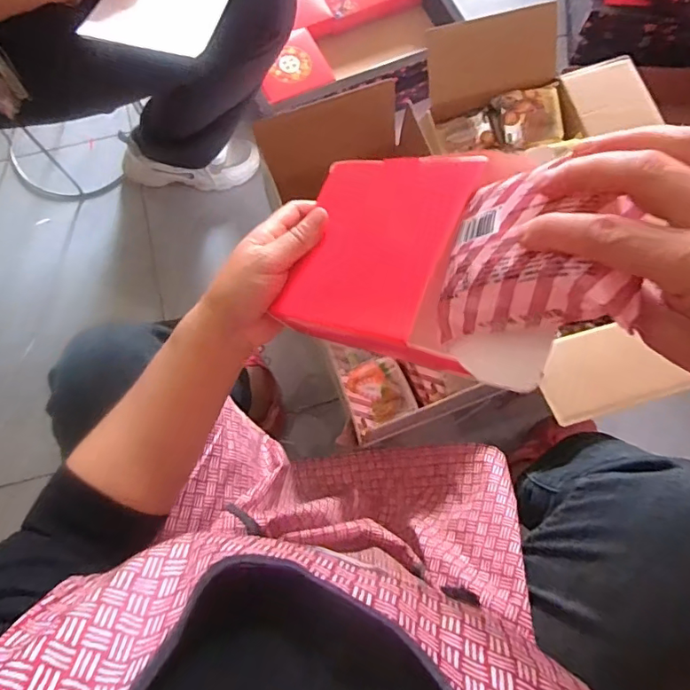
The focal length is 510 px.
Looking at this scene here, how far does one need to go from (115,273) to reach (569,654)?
84.5 centimetres

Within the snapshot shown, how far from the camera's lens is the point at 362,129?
0.692m

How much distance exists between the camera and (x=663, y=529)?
42.6cm

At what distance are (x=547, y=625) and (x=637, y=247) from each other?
1.163 ft

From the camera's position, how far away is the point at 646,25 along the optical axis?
2.936ft

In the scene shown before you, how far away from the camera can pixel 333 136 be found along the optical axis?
2.230ft

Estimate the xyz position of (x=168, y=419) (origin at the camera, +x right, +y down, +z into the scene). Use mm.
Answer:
(-124, 51, 355)

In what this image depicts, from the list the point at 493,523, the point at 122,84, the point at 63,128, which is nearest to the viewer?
the point at 493,523

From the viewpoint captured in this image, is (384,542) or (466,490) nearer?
(384,542)

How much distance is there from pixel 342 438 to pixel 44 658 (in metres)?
0.393

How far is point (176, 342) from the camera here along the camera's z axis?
0.355 metres

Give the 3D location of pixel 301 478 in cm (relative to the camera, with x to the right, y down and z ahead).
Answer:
(-5.7, 16.4, 65.6)

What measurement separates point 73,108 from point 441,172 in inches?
21.36

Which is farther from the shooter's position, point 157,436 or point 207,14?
point 207,14

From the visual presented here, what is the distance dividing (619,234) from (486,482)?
394 mm

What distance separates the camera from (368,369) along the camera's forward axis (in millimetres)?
714

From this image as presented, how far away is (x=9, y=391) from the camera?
861 mm

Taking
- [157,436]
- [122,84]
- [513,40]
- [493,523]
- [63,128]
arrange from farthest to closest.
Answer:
1. [63,128]
2. [513,40]
3. [122,84]
4. [493,523]
5. [157,436]

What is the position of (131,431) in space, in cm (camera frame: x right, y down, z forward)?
(-14.9, 5.9, 35.1)

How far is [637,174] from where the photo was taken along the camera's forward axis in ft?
0.695

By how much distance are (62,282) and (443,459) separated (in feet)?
2.391

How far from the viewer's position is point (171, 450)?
0.360 metres

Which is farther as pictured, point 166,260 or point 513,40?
point 166,260
